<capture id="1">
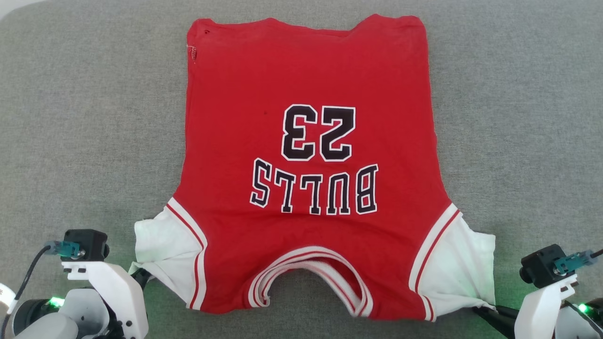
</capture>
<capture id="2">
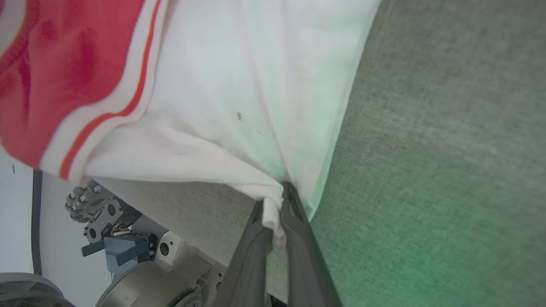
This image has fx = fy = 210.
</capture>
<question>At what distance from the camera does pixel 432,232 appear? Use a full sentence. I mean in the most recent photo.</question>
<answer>Looking through the camera, pixel 432,232 is about 7.3 centimeters away.</answer>
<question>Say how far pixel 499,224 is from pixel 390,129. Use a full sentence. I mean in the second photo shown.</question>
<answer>The distance from pixel 499,224 to pixel 390,129 is 4.6 centimeters.</answer>
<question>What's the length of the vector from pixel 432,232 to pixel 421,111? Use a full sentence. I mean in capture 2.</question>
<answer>The real-world distance between pixel 432,232 and pixel 421,111 is approximately 4.3 centimeters.</answer>
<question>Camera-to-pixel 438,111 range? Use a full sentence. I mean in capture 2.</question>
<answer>Measured from the camera, pixel 438,111 is 6.4 centimeters away.</answer>
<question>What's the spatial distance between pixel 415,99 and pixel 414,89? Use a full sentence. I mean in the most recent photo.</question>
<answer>The actual distance between pixel 415,99 and pixel 414,89 is close to 0.3 centimeters.</answer>
